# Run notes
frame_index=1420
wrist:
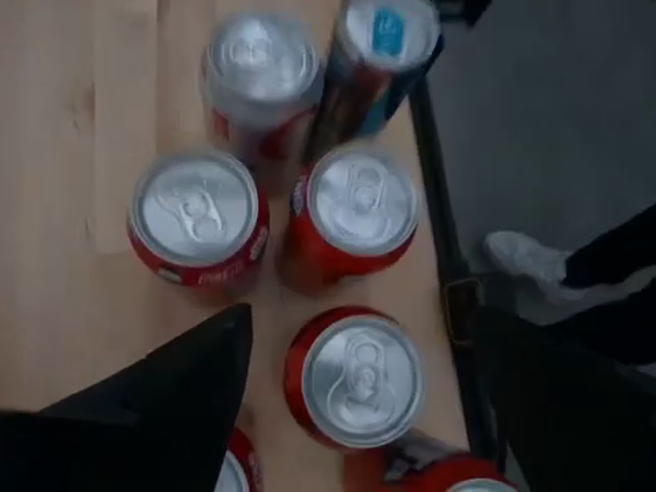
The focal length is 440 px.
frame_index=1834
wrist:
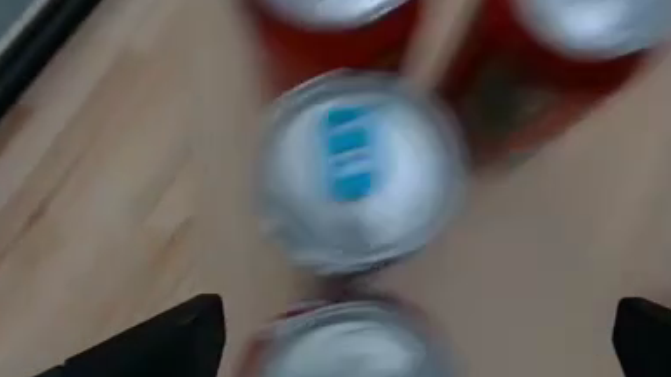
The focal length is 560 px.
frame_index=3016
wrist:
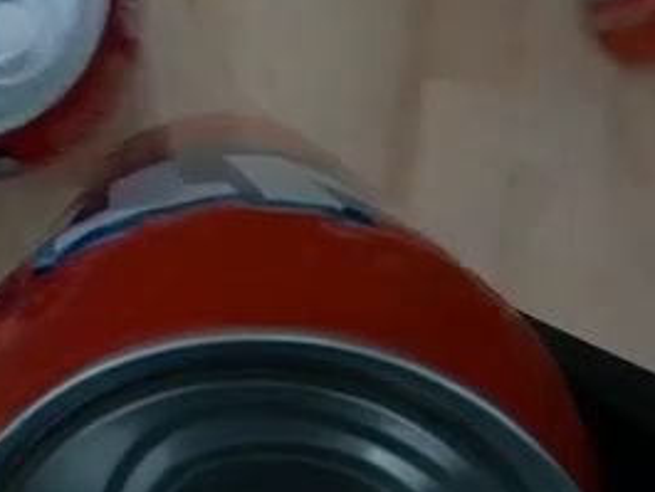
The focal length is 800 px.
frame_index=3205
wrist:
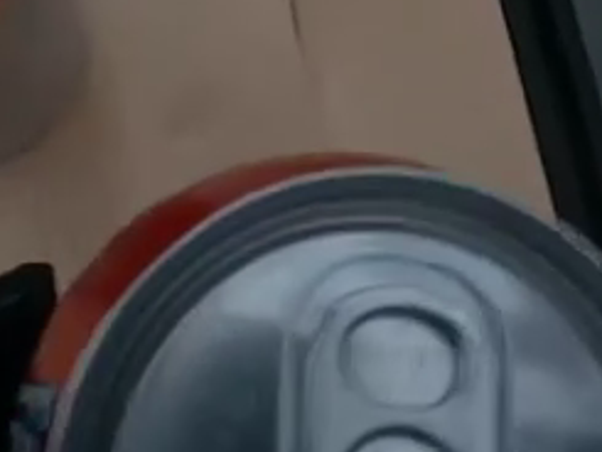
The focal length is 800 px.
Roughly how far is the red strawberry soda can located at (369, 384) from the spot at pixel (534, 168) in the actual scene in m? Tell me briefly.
About 0.148 m.
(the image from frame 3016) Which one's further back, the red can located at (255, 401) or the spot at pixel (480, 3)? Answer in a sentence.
The spot at pixel (480, 3) sits farther back.
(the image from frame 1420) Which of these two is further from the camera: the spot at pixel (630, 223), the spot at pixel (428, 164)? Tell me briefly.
the spot at pixel (630, 223)
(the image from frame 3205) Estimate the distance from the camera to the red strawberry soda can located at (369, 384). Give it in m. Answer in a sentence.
It's 0.070 m away.
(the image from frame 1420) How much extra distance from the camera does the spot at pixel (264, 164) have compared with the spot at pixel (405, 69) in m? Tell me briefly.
Around 0.046 m deeper.
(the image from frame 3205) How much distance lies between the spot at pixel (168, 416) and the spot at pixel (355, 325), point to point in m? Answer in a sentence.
They're about 0.018 m apart.
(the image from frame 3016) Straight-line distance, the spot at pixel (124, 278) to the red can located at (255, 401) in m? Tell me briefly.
Around 0.015 m, point to point.
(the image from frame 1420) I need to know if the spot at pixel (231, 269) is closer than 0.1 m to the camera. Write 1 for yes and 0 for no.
0
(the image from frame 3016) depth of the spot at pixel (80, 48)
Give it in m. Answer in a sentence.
It's roughly 0.132 m from the lens.
